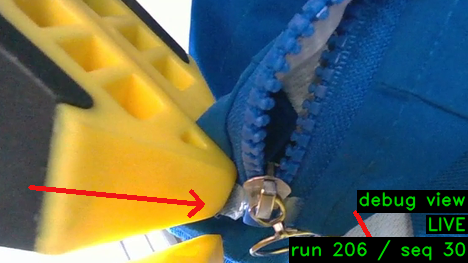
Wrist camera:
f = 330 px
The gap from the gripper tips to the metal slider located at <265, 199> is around 0.024 meters.
